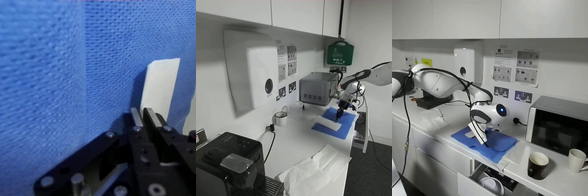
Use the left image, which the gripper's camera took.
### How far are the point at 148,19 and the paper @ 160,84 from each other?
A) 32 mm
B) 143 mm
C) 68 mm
C

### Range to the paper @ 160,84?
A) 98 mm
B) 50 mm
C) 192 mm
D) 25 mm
C

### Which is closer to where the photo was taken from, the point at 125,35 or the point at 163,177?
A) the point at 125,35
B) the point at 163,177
B

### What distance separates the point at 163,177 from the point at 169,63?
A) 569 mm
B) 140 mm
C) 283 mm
B

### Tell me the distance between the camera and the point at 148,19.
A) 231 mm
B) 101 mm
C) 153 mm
C

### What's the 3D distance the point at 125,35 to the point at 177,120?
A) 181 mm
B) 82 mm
A

